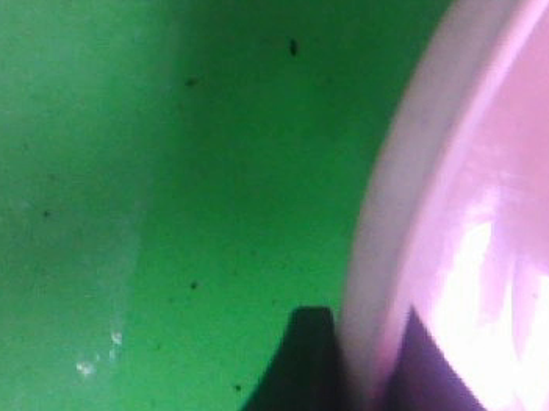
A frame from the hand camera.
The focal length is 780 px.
<question>Tell me the distance between the camera and the spot at pixel [279, 144].
A: 0.036 metres
B: 0.076 metres
C: 0.163 metres</question>
<answer>C: 0.163 metres</answer>
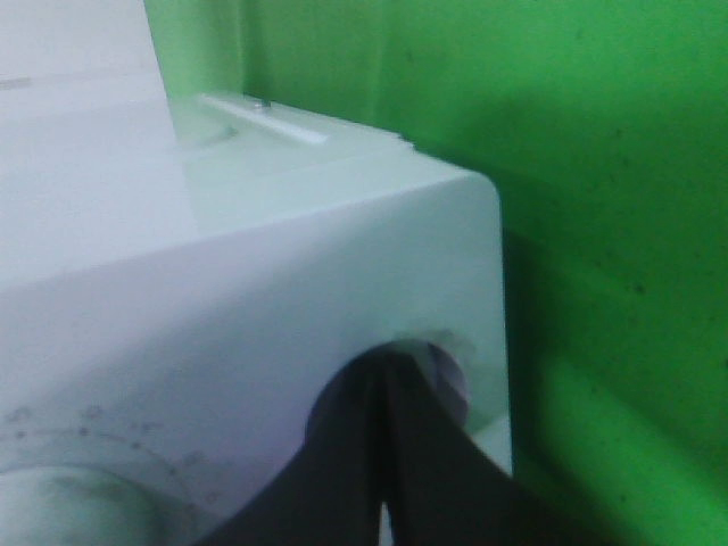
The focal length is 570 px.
<question>Tell me the distance between the camera and the spot at pixel [630, 123].
A: 0.283 metres
B: 0.097 metres
C: 0.057 metres
D: 0.166 metres</question>
<answer>B: 0.097 metres</answer>
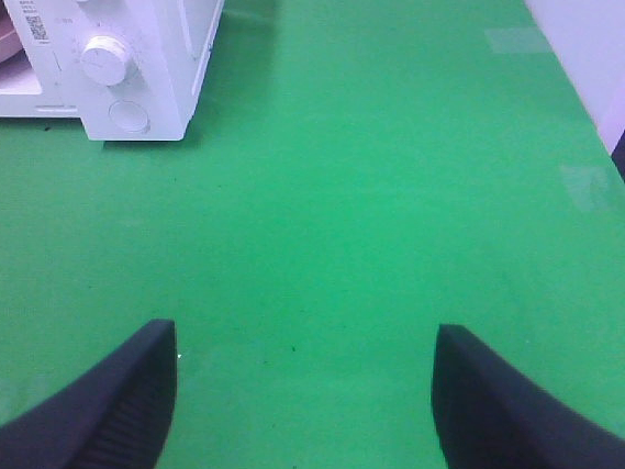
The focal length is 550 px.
<question>Tell me the distance between the camera and the spot at pixel [134, 388].
A: 0.055 metres
B: 0.133 metres
C: 0.085 metres</question>
<answer>C: 0.085 metres</answer>
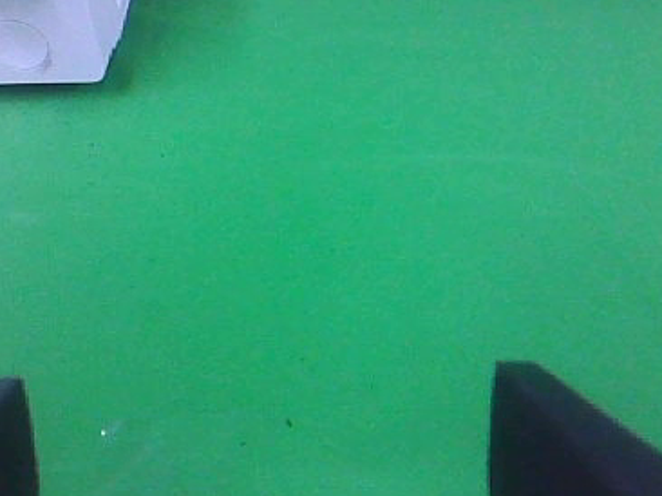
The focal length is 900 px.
<question>Tell me the distance between the camera and the spot at pixel [588, 19].
A: 0.591 metres
B: 0.963 metres</question>
<answer>A: 0.591 metres</answer>
